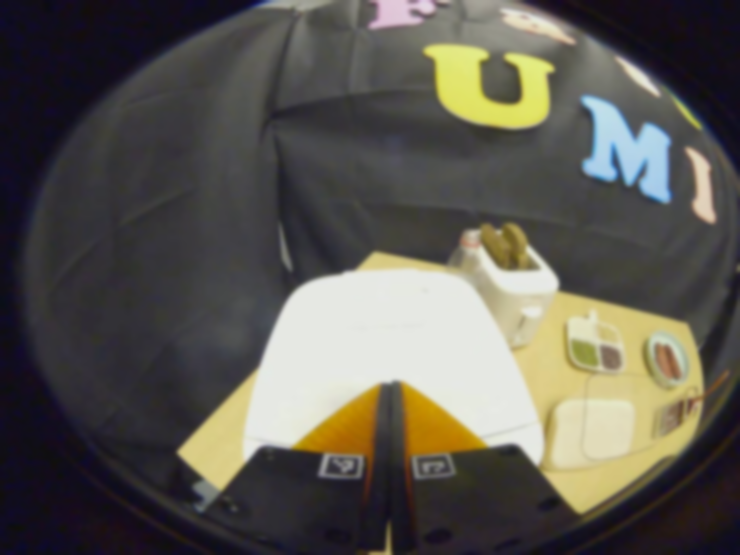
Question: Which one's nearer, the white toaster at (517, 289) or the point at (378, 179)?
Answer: the white toaster at (517, 289)

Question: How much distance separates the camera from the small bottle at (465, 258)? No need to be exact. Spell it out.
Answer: forty-three centimetres

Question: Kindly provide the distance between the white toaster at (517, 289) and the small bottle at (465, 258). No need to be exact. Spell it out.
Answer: twelve centimetres

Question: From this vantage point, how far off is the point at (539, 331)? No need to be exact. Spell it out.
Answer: forty-four centimetres

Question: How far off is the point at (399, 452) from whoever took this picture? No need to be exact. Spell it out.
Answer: eight centimetres

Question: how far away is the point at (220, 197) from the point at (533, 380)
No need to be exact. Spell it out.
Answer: ninety-three centimetres

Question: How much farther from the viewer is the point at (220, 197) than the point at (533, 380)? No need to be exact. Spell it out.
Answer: twenty-seven centimetres

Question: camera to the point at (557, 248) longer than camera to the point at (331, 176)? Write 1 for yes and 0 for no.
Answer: 0

